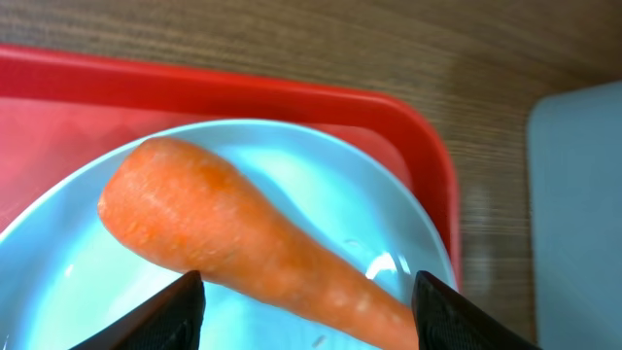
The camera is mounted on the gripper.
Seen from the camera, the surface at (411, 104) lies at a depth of 17 cm.
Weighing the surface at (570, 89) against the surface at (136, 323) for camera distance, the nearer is the surface at (136, 323).
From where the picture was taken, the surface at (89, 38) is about 12 cm away.
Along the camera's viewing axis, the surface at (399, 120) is 15 cm out.
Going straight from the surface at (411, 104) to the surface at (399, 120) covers 3 cm.
